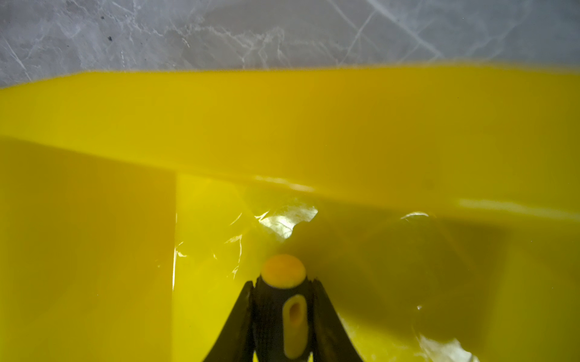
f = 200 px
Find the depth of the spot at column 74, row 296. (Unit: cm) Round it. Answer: 8
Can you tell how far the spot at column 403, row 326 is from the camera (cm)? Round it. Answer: 9
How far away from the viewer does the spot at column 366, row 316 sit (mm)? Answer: 95
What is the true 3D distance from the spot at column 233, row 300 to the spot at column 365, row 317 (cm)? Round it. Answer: 7
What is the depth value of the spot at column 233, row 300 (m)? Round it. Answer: 0.12
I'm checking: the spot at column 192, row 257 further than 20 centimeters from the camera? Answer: no
